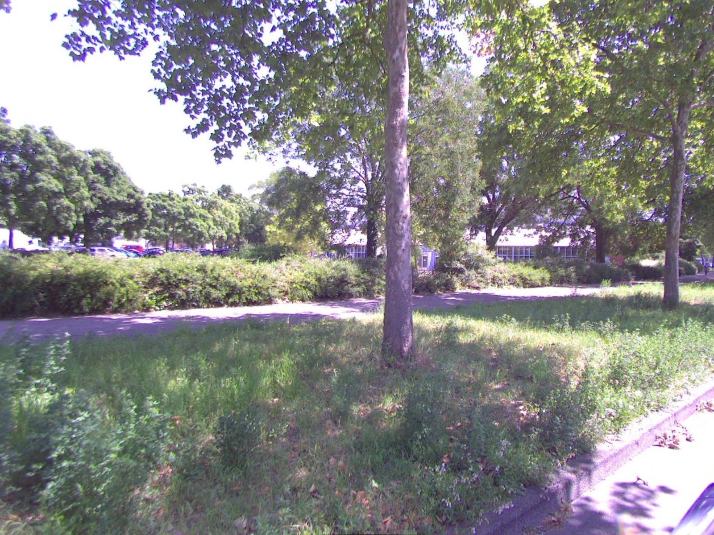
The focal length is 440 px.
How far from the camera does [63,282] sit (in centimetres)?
964

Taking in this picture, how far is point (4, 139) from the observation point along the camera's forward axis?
27.3 meters

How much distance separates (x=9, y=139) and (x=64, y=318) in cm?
2490

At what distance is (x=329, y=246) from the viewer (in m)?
24.4

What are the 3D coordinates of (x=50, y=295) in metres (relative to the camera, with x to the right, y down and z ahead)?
(-6.56, 0.57, 9.70)

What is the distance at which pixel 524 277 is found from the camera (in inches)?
859

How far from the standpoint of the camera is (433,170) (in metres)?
15.9

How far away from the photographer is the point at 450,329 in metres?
7.08

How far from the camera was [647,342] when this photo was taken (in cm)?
642

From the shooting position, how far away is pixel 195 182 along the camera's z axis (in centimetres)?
6462

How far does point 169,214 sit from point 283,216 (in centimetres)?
4262

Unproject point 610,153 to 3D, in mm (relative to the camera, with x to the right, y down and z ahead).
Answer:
(9454, -4104, 16177)

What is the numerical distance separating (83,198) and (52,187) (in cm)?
296

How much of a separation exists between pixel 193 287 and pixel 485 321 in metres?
7.12

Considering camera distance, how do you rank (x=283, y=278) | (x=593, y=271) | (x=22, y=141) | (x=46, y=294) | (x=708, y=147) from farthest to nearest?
(x=22, y=141)
(x=593, y=271)
(x=708, y=147)
(x=283, y=278)
(x=46, y=294)

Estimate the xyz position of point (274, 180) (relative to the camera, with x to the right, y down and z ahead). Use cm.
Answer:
(-375, -381, 2031)

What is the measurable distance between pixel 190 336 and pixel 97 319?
4.02 meters

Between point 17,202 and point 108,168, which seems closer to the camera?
point 17,202

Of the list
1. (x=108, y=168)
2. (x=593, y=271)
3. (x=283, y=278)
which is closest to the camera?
(x=283, y=278)

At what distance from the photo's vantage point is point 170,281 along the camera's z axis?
11.0 metres

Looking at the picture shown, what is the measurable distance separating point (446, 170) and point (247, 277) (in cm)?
794

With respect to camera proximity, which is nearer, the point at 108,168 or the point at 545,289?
the point at 545,289
